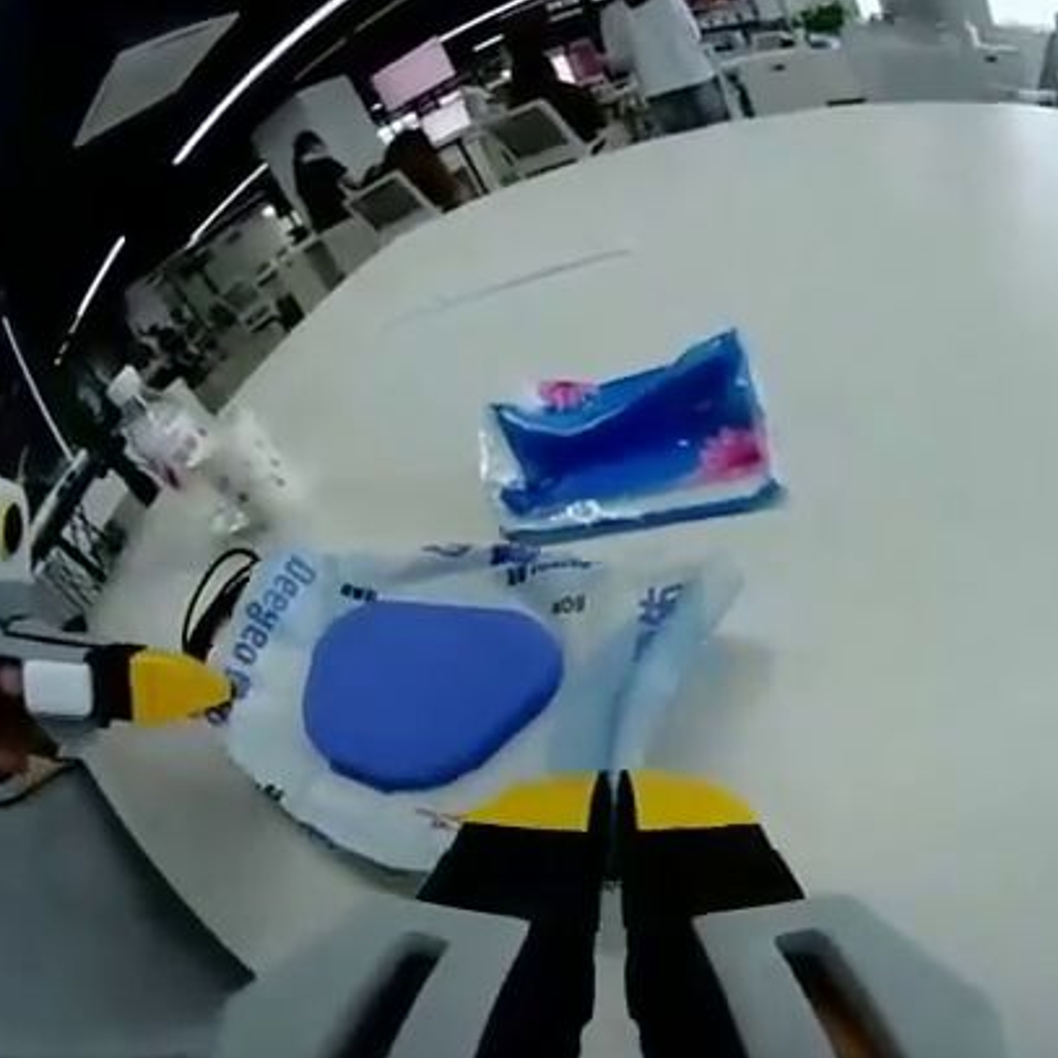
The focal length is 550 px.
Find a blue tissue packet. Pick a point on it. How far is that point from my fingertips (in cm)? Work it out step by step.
Where the fingertips would meet: at (653, 752), depth: about 12.8 cm
Blue tissue packet: at (635, 448), depth: about 25.5 cm
Ahead = object depth - fingertip depth = 25.5 - 12.8 = 12.7 cm
Right of the fingertips: about 0.2 cm
Down from the fingertips: about -9.3 cm
Total distance = sqrt(ahead^2 + right^2 + down^2) = sqrt(12.7^2 + 0.2^2 + (-9.3)^2) = 15.7 cm
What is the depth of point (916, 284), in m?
0.28
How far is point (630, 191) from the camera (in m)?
0.60
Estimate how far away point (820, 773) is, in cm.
14.3
